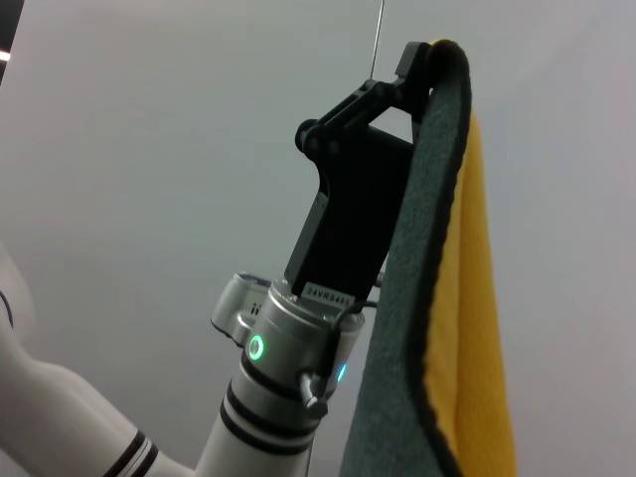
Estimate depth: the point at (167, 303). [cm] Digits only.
63.1
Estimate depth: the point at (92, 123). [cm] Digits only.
64.5
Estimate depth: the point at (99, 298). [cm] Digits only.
61.9
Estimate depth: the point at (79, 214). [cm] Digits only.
62.9
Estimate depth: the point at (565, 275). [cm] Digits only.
72.5
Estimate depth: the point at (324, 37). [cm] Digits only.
71.1
